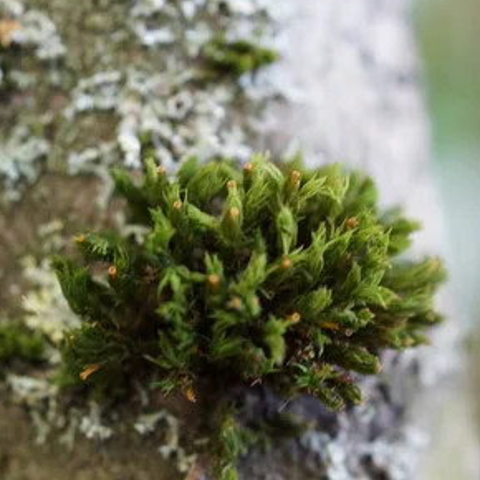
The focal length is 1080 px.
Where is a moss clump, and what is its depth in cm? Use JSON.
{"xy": [247, 288], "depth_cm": 9.4}
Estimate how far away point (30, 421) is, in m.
0.11
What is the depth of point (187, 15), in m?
0.11
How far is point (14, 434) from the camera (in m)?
0.11
